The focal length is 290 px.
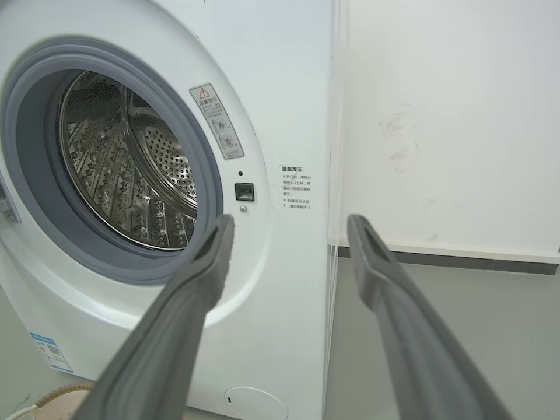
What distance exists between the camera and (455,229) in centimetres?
88.7

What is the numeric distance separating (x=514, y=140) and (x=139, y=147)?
1017mm

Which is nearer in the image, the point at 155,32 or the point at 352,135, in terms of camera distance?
the point at 155,32

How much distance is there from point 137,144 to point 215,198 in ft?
1.800

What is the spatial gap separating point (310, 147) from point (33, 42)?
0.350m

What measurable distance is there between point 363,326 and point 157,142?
0.736 m

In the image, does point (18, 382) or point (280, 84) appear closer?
point (280, 84)

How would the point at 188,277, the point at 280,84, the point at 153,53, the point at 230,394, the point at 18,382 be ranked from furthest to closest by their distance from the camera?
1. the point at 18,382
2. the point at 230,394
3. the point at 153,53
4. the point at 280,84
5. the point at 188,277

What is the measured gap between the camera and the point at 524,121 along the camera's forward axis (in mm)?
718

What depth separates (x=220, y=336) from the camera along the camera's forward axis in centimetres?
43.5

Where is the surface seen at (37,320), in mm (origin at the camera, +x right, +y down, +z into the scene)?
(-479, 218, 557)

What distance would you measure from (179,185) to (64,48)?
1.684ft

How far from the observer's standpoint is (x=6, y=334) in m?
0.781

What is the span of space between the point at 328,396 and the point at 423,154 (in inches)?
26.76

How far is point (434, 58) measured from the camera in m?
0.721

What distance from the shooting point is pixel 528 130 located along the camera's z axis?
2.372 ft

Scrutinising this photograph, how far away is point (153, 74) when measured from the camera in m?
0.307

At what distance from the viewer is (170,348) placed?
0.065 metres

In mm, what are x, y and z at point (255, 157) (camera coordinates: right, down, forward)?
(-28, -58, 320)

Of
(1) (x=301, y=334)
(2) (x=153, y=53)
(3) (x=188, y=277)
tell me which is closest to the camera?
(3) (x=188, y=277)

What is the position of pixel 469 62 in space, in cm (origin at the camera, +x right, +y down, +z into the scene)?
(48.4, -37.6, 70.2)

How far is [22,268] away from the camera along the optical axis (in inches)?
19.29

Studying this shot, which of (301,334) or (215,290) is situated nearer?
(215,290)
